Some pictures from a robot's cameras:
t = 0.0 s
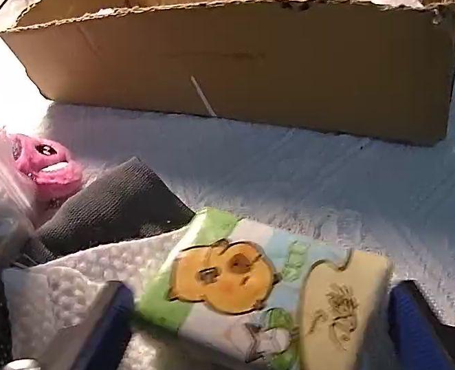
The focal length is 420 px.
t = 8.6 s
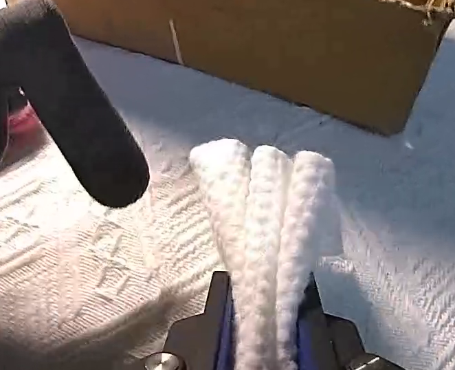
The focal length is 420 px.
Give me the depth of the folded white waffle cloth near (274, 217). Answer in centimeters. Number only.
11.3

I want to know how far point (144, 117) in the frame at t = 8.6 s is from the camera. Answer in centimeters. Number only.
18.8

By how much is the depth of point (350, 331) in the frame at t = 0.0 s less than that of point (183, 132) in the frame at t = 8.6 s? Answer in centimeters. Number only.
8.2

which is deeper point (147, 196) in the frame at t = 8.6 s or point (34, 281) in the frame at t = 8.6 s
point (147, 196) in the frame at t = 8.6 s

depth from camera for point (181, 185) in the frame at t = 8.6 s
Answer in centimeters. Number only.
16.5

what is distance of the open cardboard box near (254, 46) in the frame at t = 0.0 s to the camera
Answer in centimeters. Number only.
15.7

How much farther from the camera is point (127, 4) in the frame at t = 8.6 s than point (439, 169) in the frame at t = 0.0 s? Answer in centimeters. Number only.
3.2

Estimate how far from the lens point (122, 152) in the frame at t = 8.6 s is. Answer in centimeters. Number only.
12.9

